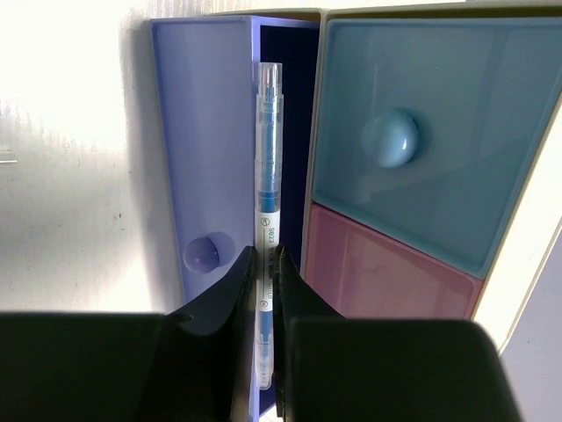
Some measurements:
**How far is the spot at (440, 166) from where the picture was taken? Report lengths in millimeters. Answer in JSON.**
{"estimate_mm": 111}

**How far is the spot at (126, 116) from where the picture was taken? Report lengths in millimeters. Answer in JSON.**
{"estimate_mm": 167}

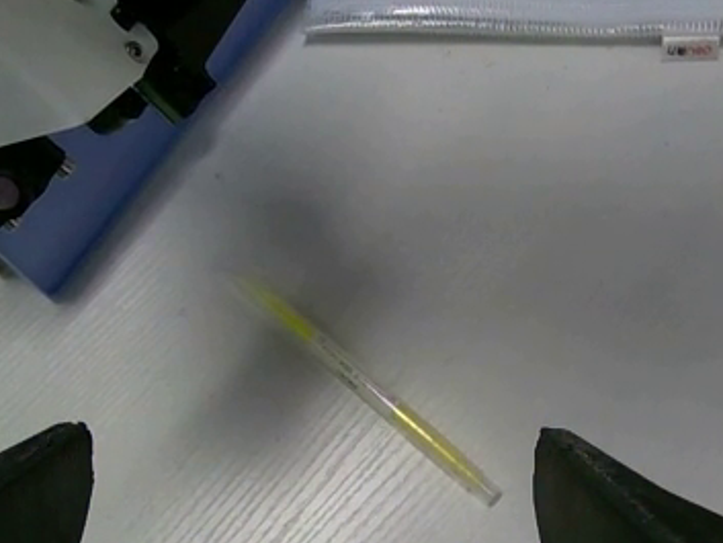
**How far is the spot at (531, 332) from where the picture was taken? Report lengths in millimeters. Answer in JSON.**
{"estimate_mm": 346}

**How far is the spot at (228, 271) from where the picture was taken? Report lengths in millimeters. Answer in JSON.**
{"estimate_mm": 371}

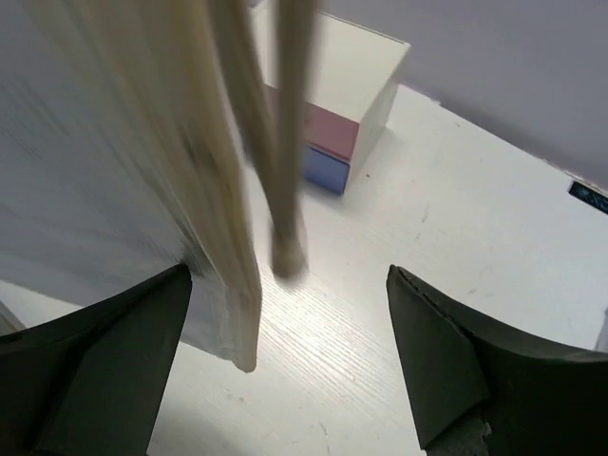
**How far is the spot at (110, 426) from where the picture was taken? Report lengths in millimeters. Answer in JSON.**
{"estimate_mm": 89}

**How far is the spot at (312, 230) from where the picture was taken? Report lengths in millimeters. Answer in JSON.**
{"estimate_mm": 552}

